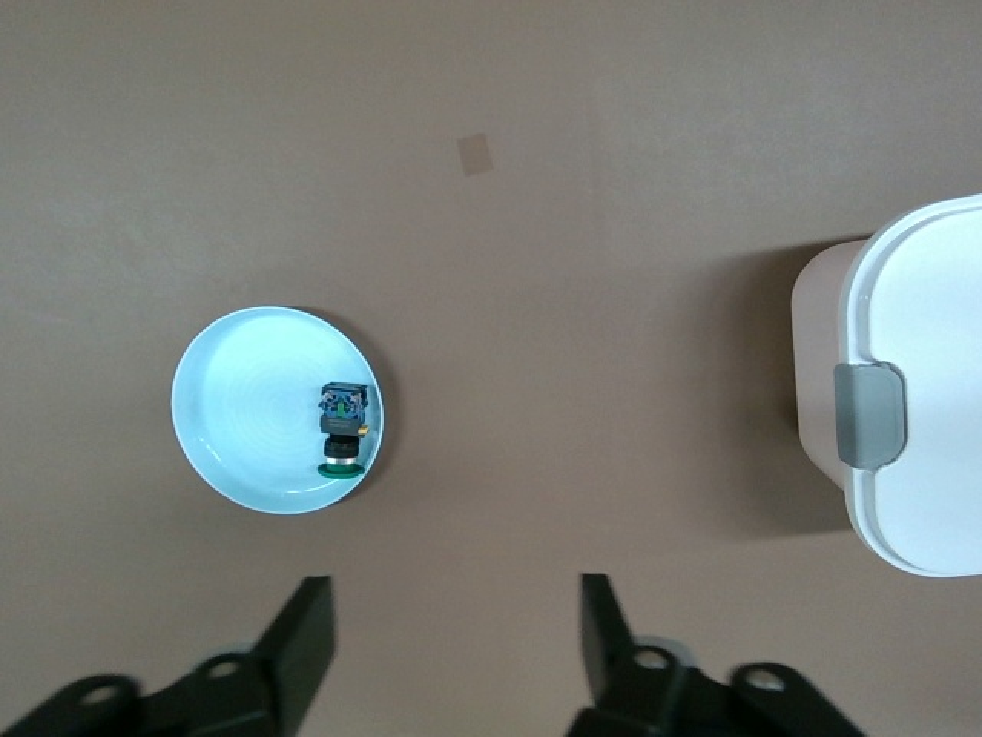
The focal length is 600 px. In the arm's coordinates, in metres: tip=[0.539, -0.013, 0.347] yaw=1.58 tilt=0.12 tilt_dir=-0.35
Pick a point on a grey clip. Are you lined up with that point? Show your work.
Grey clip: pixel (867, 415)
Where the gripper would land: (502, 362)
Gap right in the image ≈ 0.227 m
Gap up in the image ≈ -0.006 m
Image right, in the arm's axes = (cos(yaw), sin(yaw)) = (cos(1.58), sin(1.58)) = (-0.009, 1.000)
Image up, in the arm's axes = (-sin(yaw), cos(yaw)) = (-1.000, -0.009)
Move = gap right × image right + gap up × image up = 0.227 × (-0.009, 1.000) + (-0.006) × (-1.000, -0.009) = (0.004, 0.227) m
New position = tip + move = (0.539, -0.013) + (0.004, 0.227) = (0.543, 0.214) m
Length of the move = √(0.004² + 0.227²) = 0.227 m
Lined up (within 0.02 m)? 0.227 ≥ 0.02, so no
